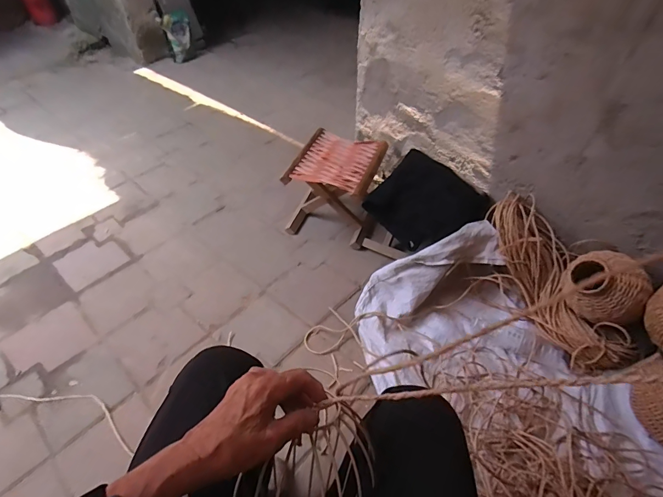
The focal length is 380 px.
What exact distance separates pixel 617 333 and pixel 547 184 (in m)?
0.425

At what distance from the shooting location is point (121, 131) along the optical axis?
1.820 meters

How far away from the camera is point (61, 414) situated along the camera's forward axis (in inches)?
35.86

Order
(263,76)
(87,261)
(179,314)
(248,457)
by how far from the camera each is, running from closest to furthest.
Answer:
(248,457)
(179,314)
(87,261)
(263,76)

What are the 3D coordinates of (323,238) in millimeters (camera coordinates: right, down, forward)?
(-28, -35, 1332)

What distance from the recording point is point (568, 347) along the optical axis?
980mm

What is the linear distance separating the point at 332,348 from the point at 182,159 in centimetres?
115.4

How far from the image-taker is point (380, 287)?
1.088m

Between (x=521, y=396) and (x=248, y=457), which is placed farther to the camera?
(x=521, y=396)

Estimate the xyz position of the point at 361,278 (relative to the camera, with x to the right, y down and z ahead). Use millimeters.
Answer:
(95, 94, 1204)

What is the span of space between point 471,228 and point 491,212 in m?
0.151

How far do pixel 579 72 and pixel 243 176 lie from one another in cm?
117.3

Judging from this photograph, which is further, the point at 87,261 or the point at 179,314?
the point at 87,261

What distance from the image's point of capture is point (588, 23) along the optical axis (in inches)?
31.90

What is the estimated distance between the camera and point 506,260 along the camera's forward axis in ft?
3.509

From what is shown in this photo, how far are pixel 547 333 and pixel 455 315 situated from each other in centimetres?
23.4

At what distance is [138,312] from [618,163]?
1.327m

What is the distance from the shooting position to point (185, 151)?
174.4 centimetres

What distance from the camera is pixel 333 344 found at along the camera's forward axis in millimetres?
1024

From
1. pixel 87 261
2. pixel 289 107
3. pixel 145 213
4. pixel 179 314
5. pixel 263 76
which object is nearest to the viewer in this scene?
pixel 179 314

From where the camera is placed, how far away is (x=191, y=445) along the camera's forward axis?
317 mm

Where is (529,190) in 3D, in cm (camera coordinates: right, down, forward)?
(57.8, -17.1, 112.2)
